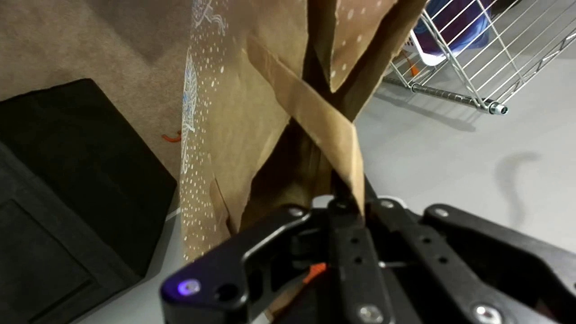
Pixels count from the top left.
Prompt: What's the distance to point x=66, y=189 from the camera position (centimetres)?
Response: 90.6 centimetres

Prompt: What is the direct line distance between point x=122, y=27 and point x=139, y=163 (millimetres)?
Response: 572 millimetres

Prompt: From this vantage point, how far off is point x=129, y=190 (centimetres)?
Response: 118.4 centimetres

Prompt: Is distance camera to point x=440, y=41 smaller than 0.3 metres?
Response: no

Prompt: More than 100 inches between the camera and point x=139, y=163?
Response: no

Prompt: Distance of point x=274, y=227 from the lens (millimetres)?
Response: 117 millimetres

